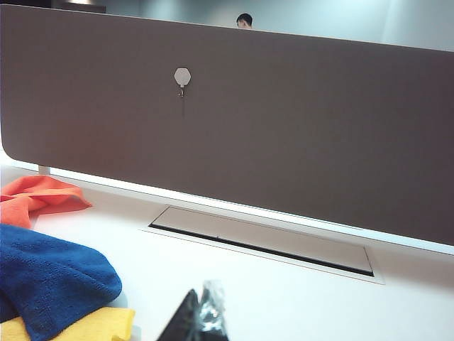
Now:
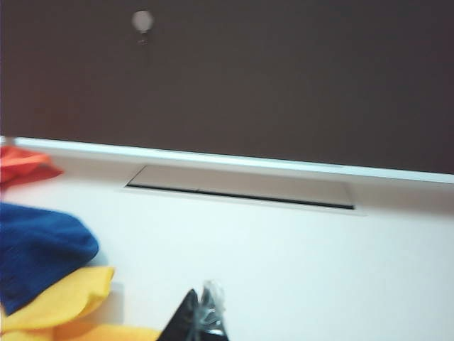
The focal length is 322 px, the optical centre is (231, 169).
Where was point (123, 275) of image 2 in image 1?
[141, 319]
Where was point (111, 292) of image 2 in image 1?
[131, 336]
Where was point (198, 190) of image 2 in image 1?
[218, 238]
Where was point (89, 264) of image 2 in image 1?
[111, 304]
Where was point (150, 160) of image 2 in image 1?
[173, 202]
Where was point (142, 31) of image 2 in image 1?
[182, 85]
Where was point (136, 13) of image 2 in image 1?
[178, 70]
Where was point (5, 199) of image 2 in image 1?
[37, 228]
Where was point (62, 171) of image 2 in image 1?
[90, 205]
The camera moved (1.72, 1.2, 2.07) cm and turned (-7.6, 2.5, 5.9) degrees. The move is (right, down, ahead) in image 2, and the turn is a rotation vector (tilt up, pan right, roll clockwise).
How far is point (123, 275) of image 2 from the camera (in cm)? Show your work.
Match in image 1: (141, 319)
Lens distortion: small
With the camera's turn undone = (141, 319) rotated by (7.6, -2.5, -5.9) degrees = (144, 280)
Shift in x = 144 - 123 = 21 px
Pixels from centre = 144 - 231 = -87 px
Depth = (focal length * move right - pixels from centre * move ahead) / shift = (322 * 1.72 - (-87) * 2.07) / 21 = (553.84 - (-180.09)) / 21 = 733.93 / 21 = 34.9 cm
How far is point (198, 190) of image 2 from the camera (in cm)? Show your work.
Match in image 1: (218, 238)
Lens distortion: small
With the camera's turn undone = (218, 238) rotated by (7.6, -2.5, -5.9) degrees = (209, 196)
Shift in x = 209 - 198 = 11 px
Pixels from centre = 209 - 231 = -22 px
Depth = (focal length * move right - pixels from centre * move ahead) / shift = (322 * 1.72 - (-22) * 2.07) / 11 = (553.84 - (-45.54)) / 11 = 599.38 / 11 = 54.5 cm
